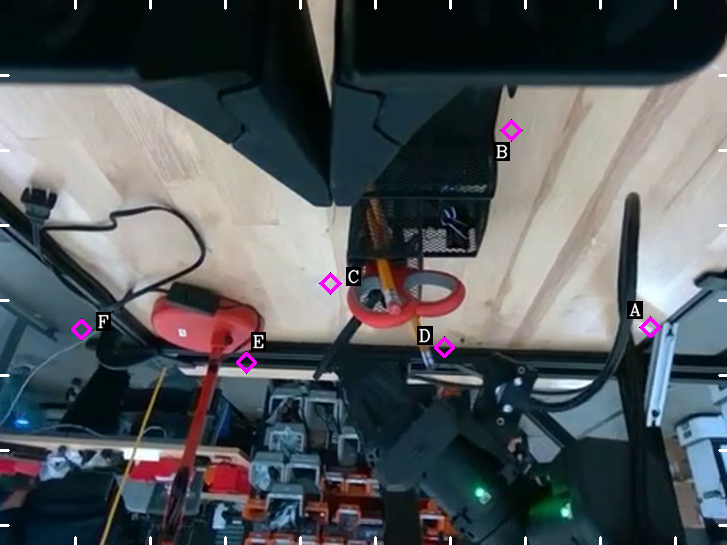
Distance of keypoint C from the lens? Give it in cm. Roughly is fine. ~58 cm
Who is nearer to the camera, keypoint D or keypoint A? keypoint A
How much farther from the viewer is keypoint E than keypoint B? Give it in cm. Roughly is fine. ~43 cm
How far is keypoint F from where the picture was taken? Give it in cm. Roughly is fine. ~299 cm
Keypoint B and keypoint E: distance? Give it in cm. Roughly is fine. ~58 cm
